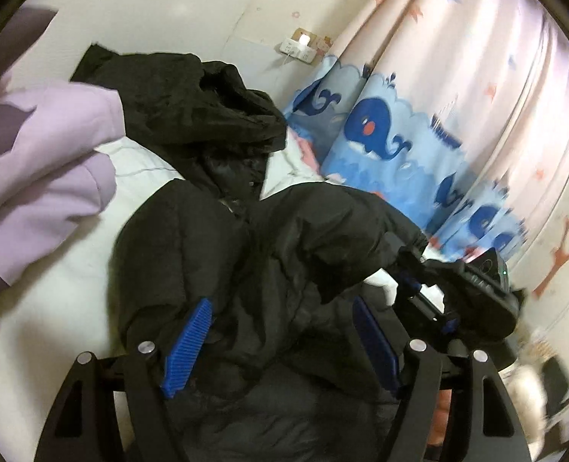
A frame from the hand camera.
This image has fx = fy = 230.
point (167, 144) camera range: 0.358 metres.
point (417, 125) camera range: 0.756 metres.
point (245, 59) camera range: 0.800 metres.
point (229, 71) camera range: 0.442 metres.
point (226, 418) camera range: 0.152 metres.
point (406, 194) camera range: 0.909 metres.
